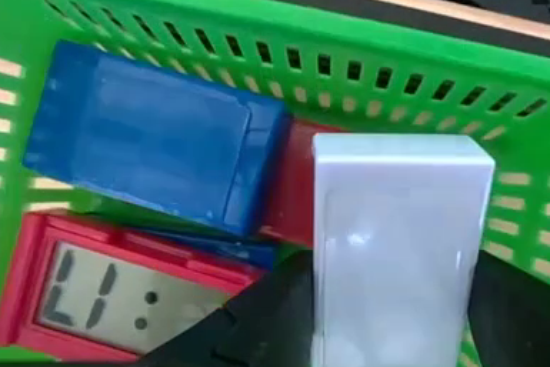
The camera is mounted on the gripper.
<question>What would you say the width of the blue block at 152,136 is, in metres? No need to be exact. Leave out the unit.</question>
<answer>0.03</answer>
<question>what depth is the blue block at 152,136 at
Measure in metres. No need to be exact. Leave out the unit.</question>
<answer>0.11</answer>
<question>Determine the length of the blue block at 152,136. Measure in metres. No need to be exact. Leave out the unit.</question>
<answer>0.06</answer>
